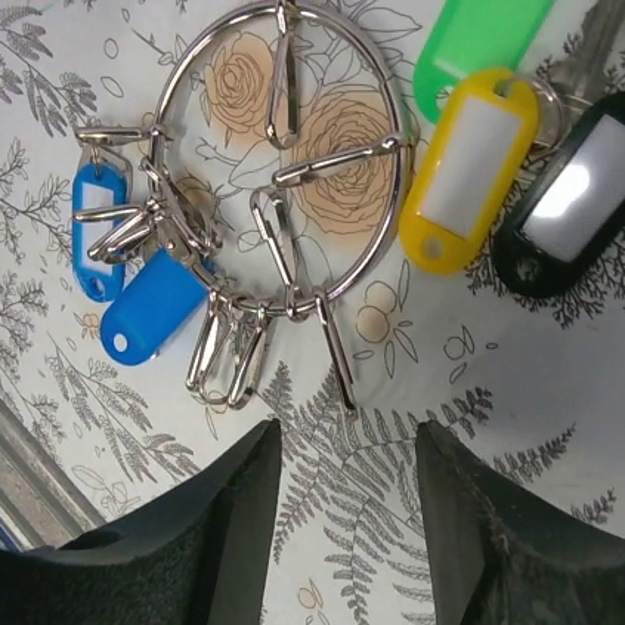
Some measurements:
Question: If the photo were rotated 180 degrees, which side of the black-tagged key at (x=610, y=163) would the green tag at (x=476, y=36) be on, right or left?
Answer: Right.

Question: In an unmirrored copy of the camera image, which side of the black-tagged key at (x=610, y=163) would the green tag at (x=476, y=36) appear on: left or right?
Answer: Left.

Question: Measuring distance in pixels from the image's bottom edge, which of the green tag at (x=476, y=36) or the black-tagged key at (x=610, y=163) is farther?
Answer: The green tag.

